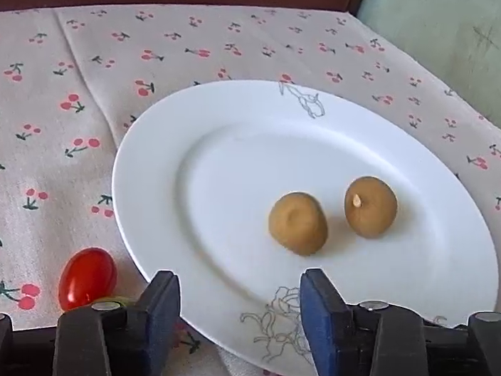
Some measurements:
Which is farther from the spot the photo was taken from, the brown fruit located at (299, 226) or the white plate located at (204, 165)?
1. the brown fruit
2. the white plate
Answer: 2. the white plate
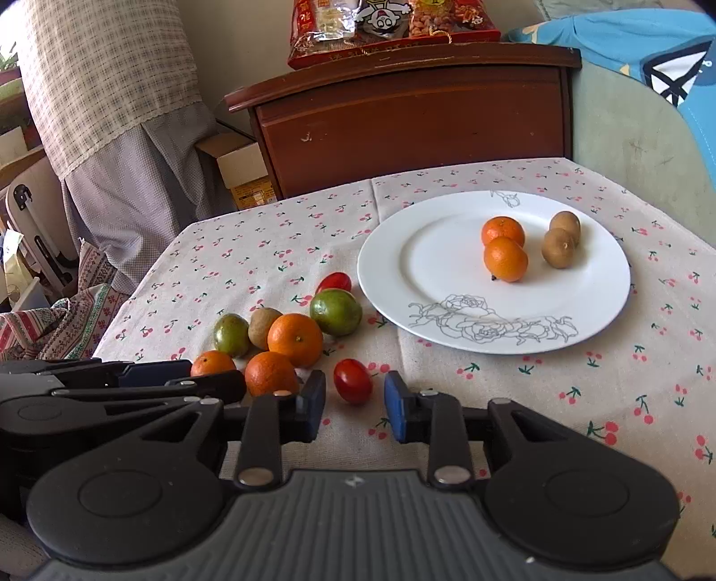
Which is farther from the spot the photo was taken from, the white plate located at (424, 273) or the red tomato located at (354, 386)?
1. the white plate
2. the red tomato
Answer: 1. the white plate
